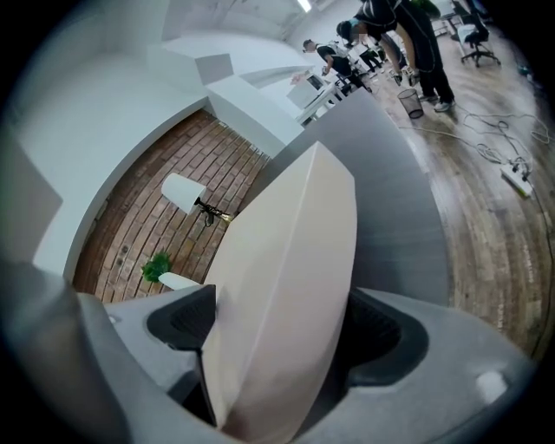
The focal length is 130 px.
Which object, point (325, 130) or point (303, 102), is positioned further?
point (303, 102)

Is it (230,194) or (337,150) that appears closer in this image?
(337,150)

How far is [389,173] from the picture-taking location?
0.121 metres

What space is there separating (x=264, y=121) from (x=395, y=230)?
1.100m

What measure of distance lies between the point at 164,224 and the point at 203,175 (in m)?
0.374

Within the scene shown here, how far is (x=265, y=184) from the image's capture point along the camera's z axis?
0.570 m

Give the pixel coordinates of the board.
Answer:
(285, 261)

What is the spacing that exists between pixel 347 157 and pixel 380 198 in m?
0.122

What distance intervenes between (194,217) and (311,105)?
1.540 metres

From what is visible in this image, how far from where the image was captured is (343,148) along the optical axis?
224mm

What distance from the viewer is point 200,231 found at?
0.682 meters

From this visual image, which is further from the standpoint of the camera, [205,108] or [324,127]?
[205,108]

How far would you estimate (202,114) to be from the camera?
0.770m

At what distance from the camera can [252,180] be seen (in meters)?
0.939

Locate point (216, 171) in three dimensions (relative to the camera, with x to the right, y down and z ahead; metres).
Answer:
(-0.412, -0.343, 0.790)

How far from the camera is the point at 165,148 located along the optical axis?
605 millimetres

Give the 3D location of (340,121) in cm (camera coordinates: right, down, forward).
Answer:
(18.0, -29.3, 30.3)

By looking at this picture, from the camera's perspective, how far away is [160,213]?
0.568 metres
